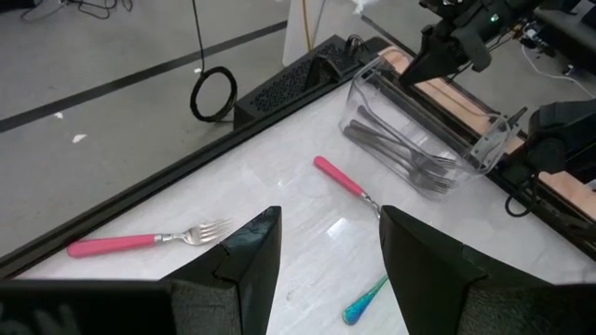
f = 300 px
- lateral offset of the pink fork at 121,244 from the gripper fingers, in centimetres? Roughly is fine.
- left 23 cm
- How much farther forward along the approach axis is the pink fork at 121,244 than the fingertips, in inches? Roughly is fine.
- 9 in
